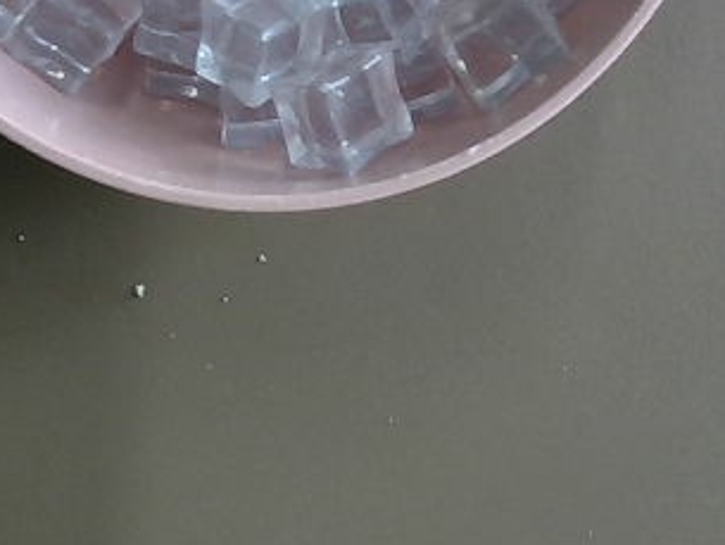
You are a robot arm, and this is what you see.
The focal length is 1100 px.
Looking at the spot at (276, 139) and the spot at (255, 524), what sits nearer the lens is the spot at (276, 139).
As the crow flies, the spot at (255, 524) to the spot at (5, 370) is 88mm.
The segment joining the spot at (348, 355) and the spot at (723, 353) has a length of 115mm.
